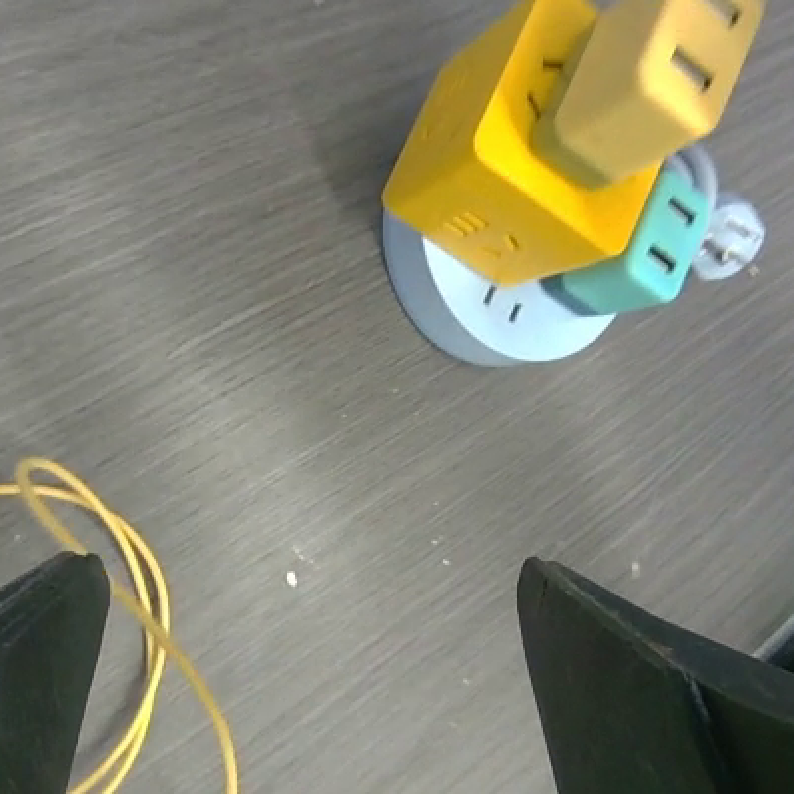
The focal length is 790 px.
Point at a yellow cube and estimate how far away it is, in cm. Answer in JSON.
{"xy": [655, 70], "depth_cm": 17.8}
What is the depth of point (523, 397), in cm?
33.8
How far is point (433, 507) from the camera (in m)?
0.318
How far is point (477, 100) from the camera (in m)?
0.221
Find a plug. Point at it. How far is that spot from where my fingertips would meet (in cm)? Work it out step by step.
Where the fingertips would meet: pixel (309, 579), depth ≈ 14.9 cm
Plug: pixel (735, 234), depth ≈ 35.4 cm
Forward = object depth - fingertip depth = 35.4 - 14.9 = 20.5 cm
Right of the fingertips ≈ 18.9 cm
Down from the fingertips ≈ -13.2 cm
Total distance = √(forward² + right² + down²) = √(20.5² + 18.9² + (-13.2)²) = 30.8 cm
